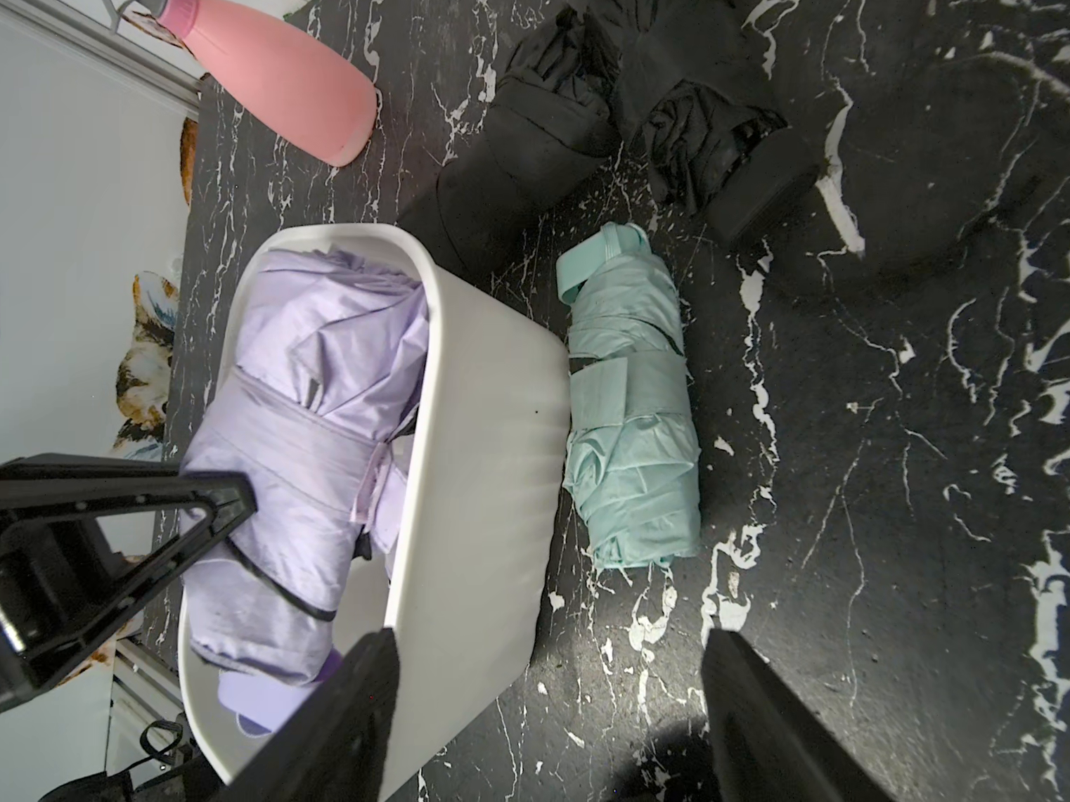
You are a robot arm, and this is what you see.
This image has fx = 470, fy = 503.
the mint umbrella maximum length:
0.164 metres
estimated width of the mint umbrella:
0.058 metres
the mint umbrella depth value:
0.220 metres
